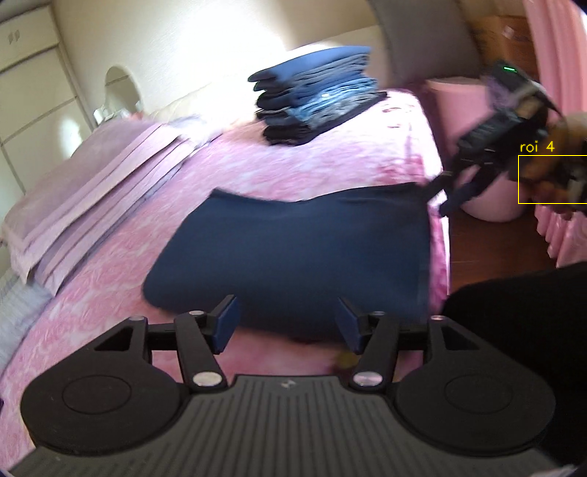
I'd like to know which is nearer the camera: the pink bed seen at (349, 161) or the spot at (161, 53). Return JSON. {"result": "pink bed seen at (349, 161)"}
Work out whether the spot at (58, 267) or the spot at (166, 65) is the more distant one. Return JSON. {"result": "spot at (166, 65)"}
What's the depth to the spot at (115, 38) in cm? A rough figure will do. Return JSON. {"result_cm": 122}
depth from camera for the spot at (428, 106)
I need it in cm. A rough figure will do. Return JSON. {"result_cm": 78}
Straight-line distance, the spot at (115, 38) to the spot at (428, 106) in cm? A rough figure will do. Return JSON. {"result_cm": 197}
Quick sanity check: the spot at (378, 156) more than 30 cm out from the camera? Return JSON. {"result": true}
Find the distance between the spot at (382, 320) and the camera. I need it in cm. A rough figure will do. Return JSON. {"result_cm": 10}
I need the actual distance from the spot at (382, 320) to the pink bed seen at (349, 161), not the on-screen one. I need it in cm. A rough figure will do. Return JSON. {"result_cm": 42}
